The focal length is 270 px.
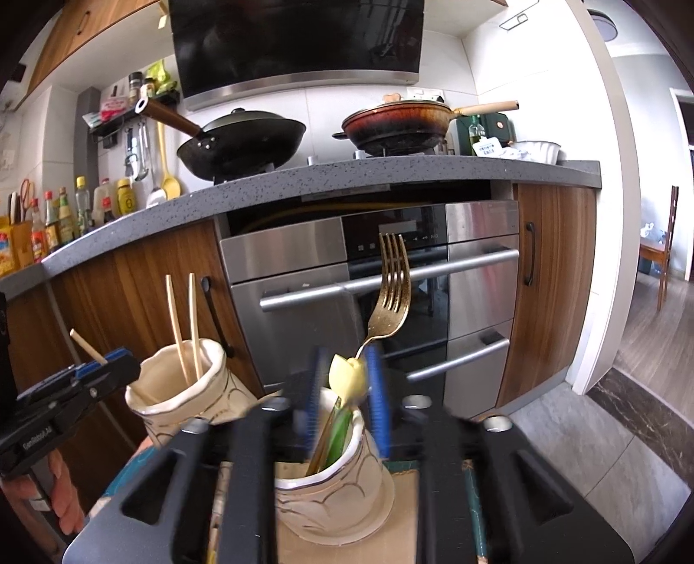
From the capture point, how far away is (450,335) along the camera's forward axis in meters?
0.537

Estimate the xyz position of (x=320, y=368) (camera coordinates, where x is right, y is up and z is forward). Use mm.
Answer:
(-10, -31, 99)

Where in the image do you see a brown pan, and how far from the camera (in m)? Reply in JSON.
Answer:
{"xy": [398, 126], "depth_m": 0.567}

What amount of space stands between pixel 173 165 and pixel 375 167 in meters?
0.836

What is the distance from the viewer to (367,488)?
127 millimetres

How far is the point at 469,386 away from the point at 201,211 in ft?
2.272

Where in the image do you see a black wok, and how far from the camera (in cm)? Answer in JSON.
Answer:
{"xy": [248, 139], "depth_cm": 50.8}

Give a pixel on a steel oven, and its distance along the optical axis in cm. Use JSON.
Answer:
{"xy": [423, 311], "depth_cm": 50.6}

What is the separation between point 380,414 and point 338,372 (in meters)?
0.071

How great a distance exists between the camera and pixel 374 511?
0.491 ft

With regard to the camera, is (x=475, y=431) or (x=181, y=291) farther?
(x=181, y=291)

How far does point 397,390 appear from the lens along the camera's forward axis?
88 millimetres

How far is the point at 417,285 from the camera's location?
48.4 cm

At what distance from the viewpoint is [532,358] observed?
0.645 metres

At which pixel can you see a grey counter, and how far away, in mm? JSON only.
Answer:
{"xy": [303, 182], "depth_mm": 360}

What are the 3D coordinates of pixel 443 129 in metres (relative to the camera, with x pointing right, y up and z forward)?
(0.260, 0.425, 0.601)

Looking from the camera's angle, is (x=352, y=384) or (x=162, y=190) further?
(x=162, y=190)

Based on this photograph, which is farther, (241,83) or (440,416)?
(241,83)

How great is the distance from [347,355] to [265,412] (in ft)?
1.440

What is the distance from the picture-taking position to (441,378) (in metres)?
0.561

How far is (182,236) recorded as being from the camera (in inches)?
14.50
